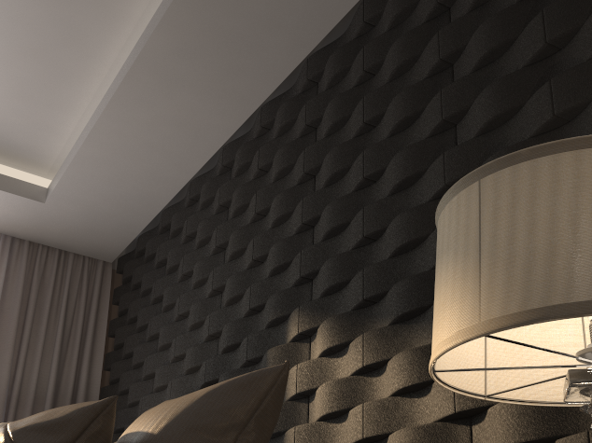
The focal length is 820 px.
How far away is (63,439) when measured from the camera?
5.98 feet

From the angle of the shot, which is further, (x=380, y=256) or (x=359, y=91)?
(x=359, y=91)

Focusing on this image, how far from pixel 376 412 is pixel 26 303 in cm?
318

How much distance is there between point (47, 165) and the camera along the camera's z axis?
14.6 ft

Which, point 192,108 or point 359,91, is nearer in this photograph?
point 359,91

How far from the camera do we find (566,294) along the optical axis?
0.87 metres

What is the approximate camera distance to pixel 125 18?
3294mm

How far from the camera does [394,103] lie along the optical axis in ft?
8.09

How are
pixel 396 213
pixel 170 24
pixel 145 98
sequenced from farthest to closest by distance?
pixel 145 98 > pixel 170 24 > pixel 396 213

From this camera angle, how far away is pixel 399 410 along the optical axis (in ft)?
6.99

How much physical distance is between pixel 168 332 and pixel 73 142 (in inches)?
42.8

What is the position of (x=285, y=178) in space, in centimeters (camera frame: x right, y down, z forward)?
(-4, -16, 317)

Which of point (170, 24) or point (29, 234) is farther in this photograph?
point (29, 234)

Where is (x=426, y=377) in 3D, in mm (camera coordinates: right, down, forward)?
(326, 390, 2029)

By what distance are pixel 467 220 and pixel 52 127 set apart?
3.39m

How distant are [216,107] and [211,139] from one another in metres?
0.27

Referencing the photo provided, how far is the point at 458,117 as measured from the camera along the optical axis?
7.21 feet

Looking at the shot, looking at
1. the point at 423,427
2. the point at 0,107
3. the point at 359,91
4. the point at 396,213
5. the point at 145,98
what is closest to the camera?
the point at 423,427

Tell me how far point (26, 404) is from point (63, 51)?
6.80ft

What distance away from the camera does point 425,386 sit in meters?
2.06

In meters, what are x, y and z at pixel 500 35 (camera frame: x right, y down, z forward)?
(0.52, -0.47, 2.06)

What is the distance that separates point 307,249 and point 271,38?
83 centimetres

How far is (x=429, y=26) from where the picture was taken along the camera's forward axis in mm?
2445
